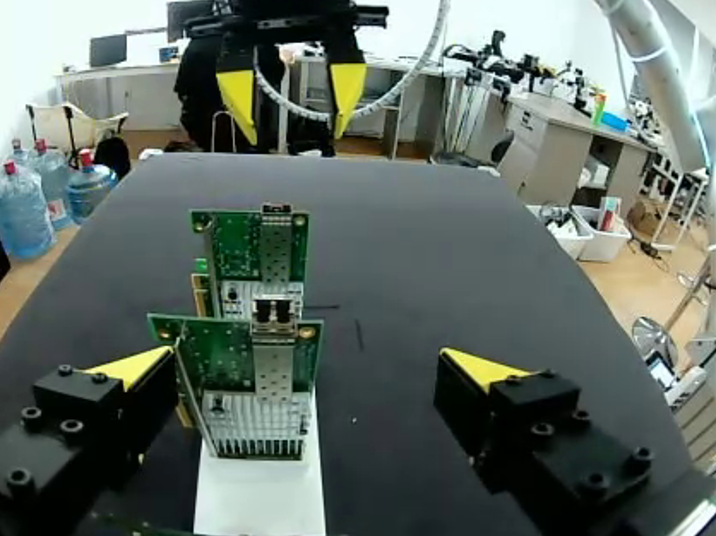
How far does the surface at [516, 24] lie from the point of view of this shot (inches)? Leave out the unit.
92
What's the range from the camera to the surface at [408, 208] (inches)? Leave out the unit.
21
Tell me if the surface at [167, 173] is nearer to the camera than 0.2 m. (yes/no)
no
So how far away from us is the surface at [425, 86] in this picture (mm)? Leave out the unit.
2605
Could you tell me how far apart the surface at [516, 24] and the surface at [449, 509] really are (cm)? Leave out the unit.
331
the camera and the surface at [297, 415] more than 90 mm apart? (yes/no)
yes
